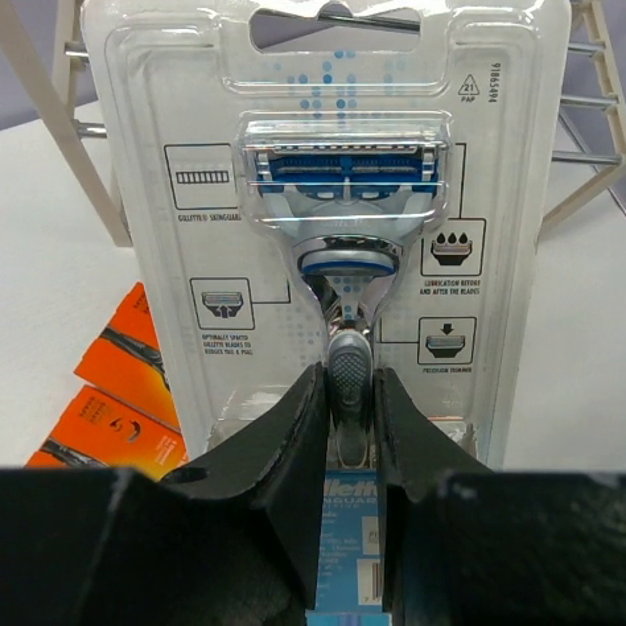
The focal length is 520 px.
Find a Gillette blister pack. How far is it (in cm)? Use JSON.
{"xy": [333, 186], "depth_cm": 11.7}
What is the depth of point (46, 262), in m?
0.490
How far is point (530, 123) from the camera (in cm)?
11.5
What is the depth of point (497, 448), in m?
0.167
